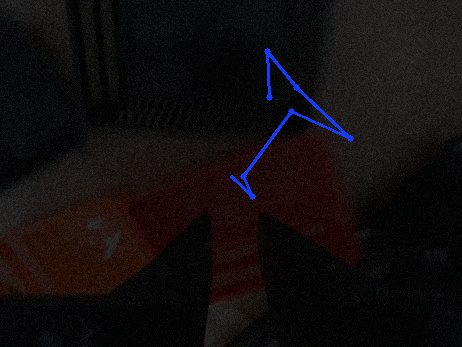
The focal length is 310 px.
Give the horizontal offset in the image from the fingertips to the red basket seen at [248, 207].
2.4cm right.
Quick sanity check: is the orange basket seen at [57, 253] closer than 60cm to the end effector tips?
Yes.
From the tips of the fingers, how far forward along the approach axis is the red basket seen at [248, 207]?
Roughly 15.6cm.
